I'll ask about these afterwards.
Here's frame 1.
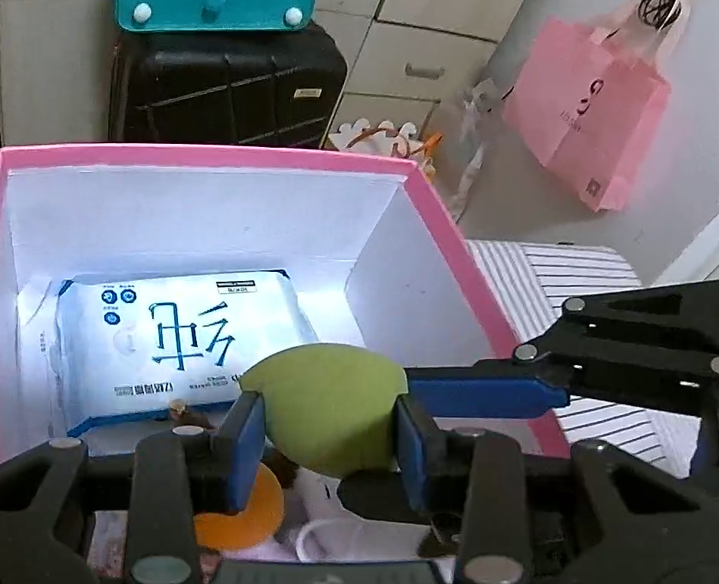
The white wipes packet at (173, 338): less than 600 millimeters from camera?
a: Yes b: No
a: Yes
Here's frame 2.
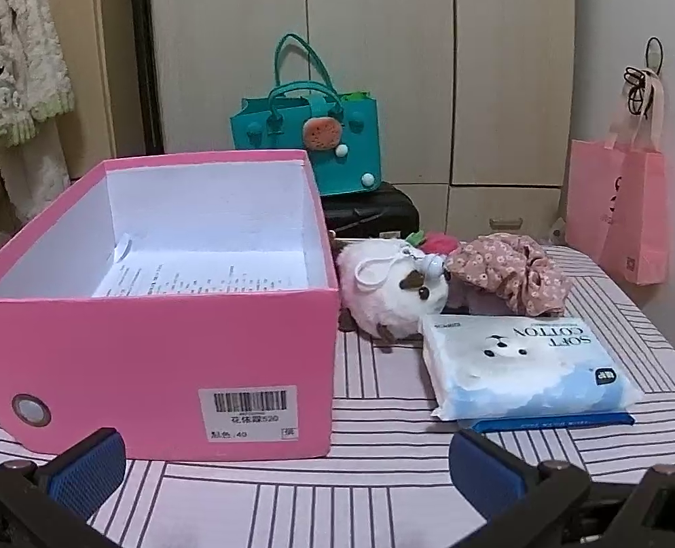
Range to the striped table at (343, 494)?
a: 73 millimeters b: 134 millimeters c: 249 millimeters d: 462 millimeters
c: 249 millimeters
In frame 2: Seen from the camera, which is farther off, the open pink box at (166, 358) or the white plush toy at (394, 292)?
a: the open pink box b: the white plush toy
b: the white plush toy
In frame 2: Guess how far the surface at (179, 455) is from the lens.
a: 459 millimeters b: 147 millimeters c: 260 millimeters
c: 260 millimeters
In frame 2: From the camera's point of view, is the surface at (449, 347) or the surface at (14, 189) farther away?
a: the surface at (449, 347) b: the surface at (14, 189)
b: the surface at (14, 189)
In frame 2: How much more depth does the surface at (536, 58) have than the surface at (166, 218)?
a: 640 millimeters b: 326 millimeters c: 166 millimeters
a: 640 millimeters
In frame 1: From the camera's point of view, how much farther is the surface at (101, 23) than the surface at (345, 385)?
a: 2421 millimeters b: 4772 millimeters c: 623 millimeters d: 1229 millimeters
c: 623 millimeters
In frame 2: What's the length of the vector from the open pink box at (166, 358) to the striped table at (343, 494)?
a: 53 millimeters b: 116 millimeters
b: 116 millimeters
